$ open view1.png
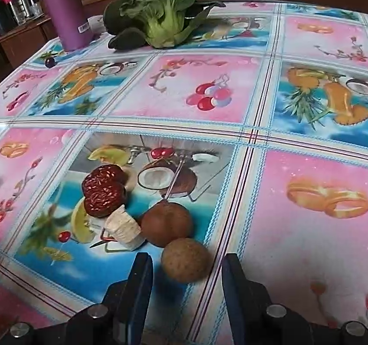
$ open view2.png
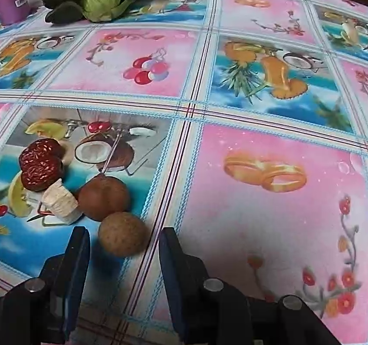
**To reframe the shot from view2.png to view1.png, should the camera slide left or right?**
left

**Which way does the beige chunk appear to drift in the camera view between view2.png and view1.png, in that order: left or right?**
right

